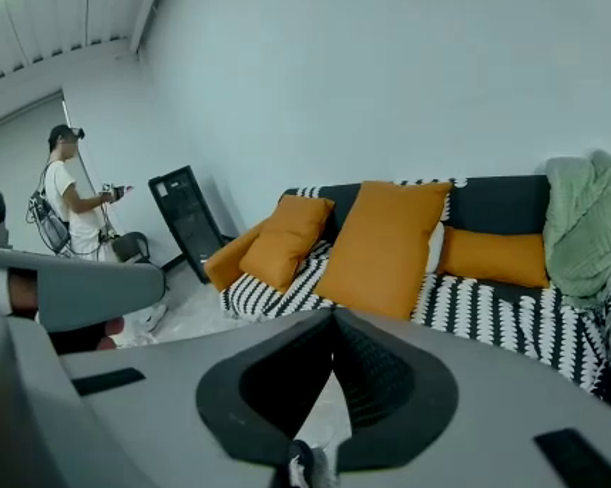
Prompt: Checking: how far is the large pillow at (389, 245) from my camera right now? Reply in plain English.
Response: The large pillow at (389, 245) lies at roughly 66.8 centimetres from the camera.

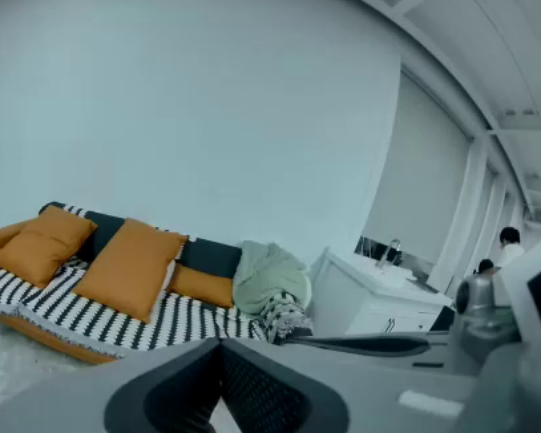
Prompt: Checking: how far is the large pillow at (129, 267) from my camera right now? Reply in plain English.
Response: The large pillow at (129, 267) lies at roughly 74.0 centimetres from the camera.

